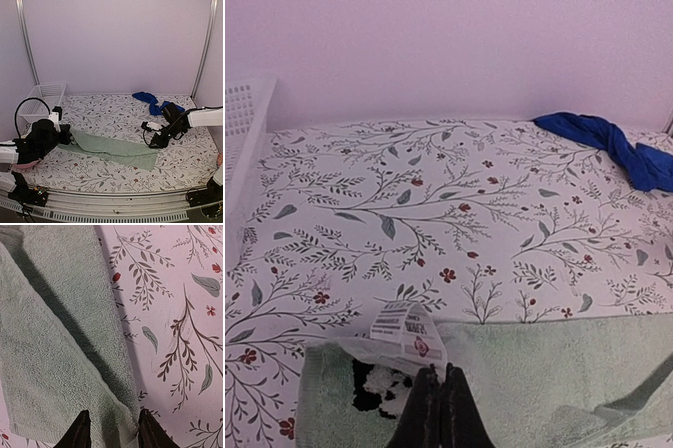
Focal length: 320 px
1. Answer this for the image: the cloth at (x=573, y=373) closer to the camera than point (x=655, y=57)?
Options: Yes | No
Yes
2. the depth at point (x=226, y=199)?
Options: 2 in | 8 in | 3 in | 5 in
8 in
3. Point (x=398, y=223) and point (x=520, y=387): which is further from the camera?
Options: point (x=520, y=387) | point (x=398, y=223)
point (x=398, y=223)
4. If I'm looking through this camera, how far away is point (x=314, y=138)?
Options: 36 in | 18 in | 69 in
18 in
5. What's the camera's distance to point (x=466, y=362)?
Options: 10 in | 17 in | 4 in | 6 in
10 in
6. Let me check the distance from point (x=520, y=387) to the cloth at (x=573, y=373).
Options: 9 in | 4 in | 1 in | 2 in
2 in
